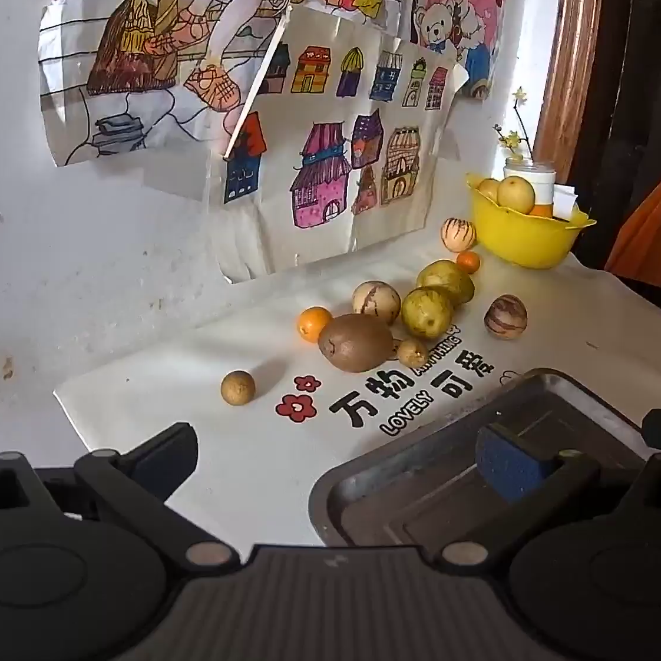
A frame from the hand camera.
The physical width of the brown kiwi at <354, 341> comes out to 6.1cm.
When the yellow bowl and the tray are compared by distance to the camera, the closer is the tray.
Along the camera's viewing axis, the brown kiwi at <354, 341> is 36.3cm out.
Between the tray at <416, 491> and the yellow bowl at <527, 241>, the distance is 44.2cm.
